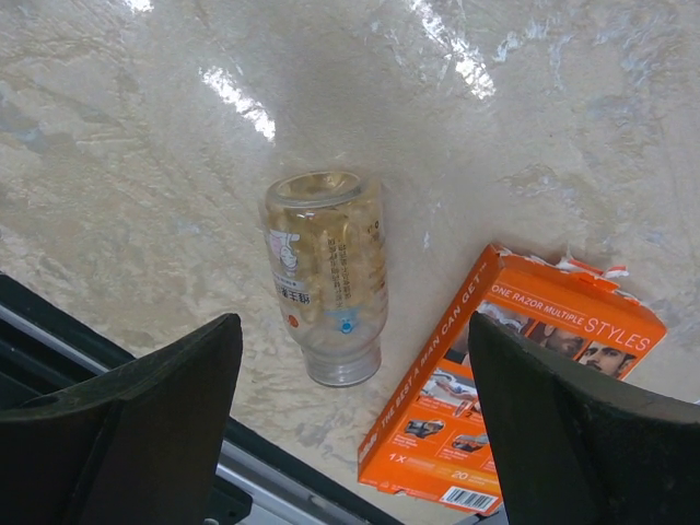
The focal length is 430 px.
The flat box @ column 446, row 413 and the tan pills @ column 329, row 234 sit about fourteen centimetres from each other.
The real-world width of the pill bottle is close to five centimetres.
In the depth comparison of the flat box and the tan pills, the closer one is the tan pills.
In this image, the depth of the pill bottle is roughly seventeen centimetres.
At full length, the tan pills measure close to ten centimetres.
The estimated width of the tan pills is five centimetres.
